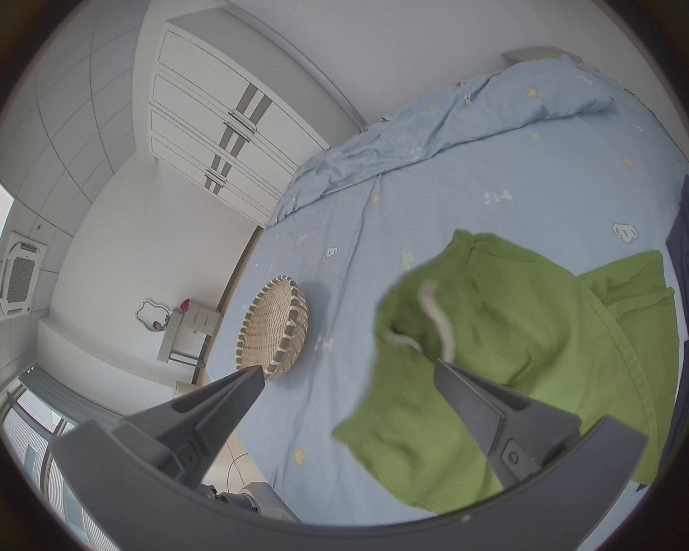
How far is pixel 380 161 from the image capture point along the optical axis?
0.519 meters

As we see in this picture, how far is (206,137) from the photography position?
1062mm

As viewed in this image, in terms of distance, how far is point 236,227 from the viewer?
290.1 centimetres

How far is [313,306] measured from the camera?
1.442ft

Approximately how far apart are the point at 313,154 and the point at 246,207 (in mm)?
1200

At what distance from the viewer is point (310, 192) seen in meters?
0.774

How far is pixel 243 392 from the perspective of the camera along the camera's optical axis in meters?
0.068

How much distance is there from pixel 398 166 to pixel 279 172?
47.48 inches

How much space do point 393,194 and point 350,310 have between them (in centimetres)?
30.9

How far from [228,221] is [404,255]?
3333 millimetres

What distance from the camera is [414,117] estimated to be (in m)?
0.459

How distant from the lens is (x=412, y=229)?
353 mm

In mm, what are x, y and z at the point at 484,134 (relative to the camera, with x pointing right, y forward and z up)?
(343, 312, 343)

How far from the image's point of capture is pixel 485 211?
0.853 feet

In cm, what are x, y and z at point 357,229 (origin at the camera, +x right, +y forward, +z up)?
(3.7, 46.8, 12.0)

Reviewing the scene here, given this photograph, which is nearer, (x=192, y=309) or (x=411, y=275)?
(x=411, y=275)

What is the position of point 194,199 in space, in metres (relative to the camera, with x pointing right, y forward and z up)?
(-2.361, 2.315, 1.206)

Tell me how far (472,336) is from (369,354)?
16.4cm

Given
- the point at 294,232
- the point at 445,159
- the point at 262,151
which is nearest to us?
the point at 445,159

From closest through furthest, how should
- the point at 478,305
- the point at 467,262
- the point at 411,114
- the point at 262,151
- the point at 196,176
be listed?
1. the point at 478,305
2. the point at 467,262
3. the point at 411,114
4. the point at 262,151
5. the point at 196,176

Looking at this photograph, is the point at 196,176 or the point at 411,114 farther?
the point at 196,176

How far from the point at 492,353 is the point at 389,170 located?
0.536 metres

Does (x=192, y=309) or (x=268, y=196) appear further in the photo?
(x=192, y=309)
